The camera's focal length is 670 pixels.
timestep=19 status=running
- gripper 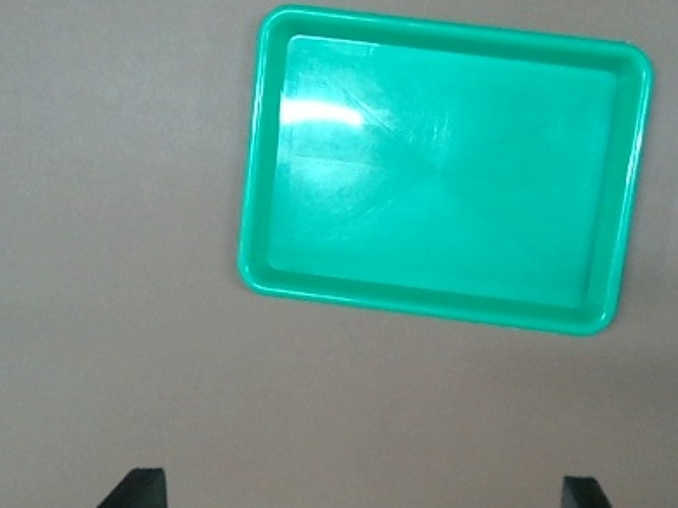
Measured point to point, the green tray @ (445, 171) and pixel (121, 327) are 13.3in apart.
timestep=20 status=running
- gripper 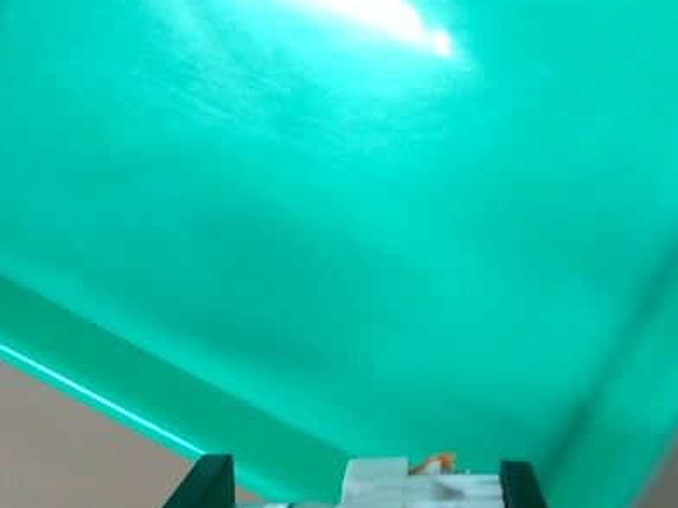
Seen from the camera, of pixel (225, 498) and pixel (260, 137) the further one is pixel (260, 137).
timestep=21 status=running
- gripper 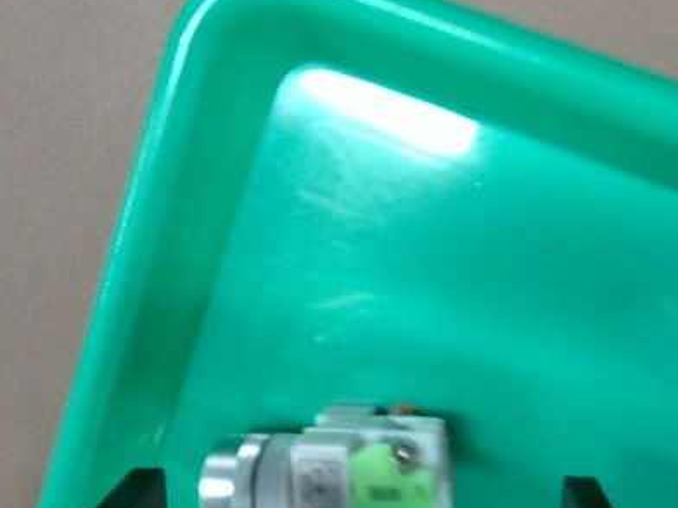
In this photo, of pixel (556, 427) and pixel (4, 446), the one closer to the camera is pixel (556, 427).
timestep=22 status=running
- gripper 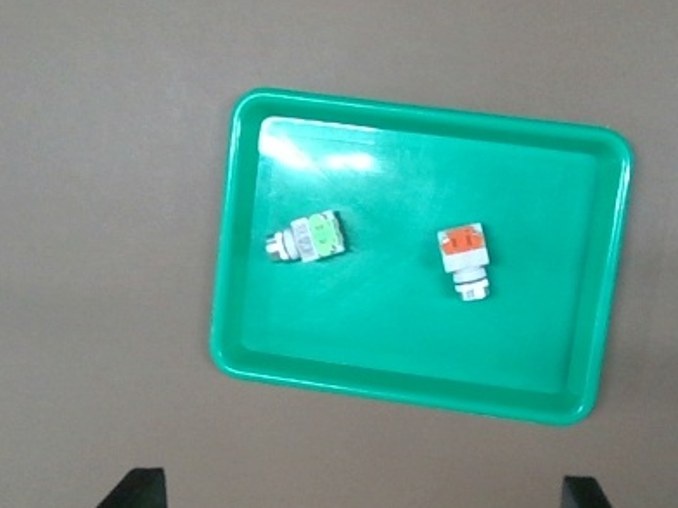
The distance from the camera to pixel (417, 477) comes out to 23.8in.
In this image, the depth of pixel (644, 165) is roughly 21.5in.
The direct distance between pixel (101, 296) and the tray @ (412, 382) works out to 11.7in.
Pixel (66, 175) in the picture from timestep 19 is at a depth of 25.5in.
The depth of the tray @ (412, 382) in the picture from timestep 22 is 23.2in.
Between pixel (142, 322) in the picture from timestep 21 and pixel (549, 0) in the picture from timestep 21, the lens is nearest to pixel (549, 0) in the picture from timestep 21.
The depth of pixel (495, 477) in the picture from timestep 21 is 7.1in.
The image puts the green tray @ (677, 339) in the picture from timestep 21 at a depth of 6.4in.
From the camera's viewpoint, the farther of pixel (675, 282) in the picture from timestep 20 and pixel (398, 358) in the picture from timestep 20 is pixel (398, 358) in the picture from timestep 20.
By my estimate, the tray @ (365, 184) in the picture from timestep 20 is 9.7in from the camera.
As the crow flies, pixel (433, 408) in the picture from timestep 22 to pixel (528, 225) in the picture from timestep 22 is 7.2in.
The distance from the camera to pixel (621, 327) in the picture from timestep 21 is 6.5in.
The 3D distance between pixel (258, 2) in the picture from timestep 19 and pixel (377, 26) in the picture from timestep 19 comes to 4.4in.
